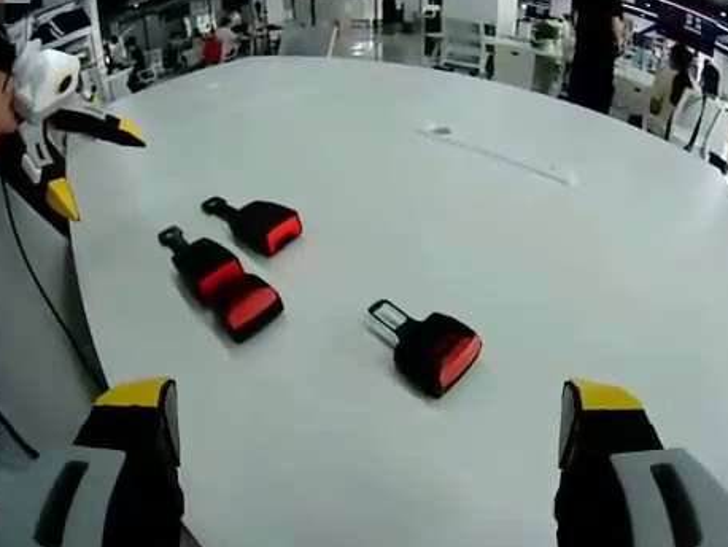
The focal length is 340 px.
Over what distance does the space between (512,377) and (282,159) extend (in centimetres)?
47.0

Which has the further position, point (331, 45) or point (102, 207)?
point (331, 45)

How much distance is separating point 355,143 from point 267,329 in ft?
1.36

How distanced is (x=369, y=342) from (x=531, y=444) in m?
0.15

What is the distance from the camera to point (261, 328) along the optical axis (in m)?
0.27

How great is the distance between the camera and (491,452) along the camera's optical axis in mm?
194

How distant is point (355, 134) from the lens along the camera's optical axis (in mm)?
609

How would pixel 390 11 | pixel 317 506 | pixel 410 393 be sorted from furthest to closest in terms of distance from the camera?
1. pixel 390 11
2. pixel 410 393
3. pixel 317 506

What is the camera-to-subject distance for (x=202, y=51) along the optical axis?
4495mm

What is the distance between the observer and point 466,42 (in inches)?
114.58

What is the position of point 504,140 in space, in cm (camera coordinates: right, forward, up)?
(28.5, 60.2, 26.1)

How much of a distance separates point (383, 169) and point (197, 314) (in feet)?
1.12

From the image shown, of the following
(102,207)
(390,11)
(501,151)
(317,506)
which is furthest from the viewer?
(390,11)

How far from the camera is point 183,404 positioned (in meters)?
0.22

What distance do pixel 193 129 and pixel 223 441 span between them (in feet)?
2.44

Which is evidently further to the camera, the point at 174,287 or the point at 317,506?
the point at 174,287

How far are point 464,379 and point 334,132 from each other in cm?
53.2

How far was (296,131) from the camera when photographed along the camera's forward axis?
62.6 cm

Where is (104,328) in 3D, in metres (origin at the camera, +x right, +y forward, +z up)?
(-0.258, 0.263, -0.061)

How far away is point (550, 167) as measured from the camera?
51.8cm

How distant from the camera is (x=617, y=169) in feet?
1.78

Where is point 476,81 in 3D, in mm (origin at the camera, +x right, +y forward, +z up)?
(408, 1026, 677)

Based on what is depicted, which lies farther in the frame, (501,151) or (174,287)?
(501,151)
